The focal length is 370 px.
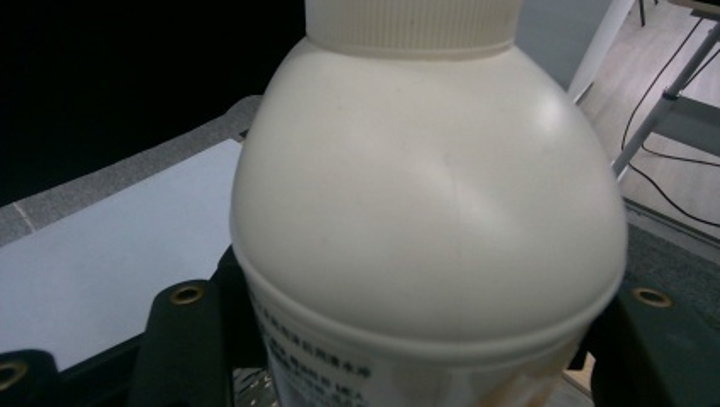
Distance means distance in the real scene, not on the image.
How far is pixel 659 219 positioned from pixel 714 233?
0.179 metres

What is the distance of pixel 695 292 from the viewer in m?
1.117

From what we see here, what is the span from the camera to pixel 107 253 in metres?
0.336

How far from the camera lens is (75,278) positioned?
1.037 ft

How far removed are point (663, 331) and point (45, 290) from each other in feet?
1.320

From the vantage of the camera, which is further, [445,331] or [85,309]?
[85,309]

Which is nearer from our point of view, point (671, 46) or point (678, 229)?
point (678, 229)

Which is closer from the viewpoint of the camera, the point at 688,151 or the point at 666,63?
the point at 688,151

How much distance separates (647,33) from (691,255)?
2.266m

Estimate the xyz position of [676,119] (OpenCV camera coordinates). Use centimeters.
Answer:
(103.5, -27.2, 119.5)

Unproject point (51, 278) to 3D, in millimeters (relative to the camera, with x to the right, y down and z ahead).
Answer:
(-264, 66, 315)

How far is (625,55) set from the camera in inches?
93.28

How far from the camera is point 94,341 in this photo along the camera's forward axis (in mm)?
280

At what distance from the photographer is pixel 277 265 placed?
0.196 ft

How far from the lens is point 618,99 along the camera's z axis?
6.394ft

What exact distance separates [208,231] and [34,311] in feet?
0.470

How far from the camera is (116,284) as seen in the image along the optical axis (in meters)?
0.315

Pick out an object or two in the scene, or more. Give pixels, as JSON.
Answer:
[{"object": "bottle", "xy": [425, 211]}]
